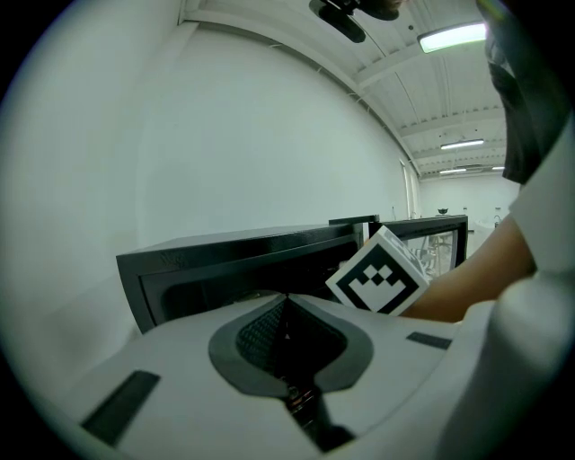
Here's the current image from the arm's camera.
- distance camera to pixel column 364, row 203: 1.24m
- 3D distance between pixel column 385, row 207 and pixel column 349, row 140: 1.02m
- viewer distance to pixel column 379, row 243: 0.10m
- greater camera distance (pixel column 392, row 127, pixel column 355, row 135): pixel column 392, row 127
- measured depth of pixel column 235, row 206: 0.59m
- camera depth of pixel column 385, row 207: 1.59m
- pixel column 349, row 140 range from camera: 1.14m
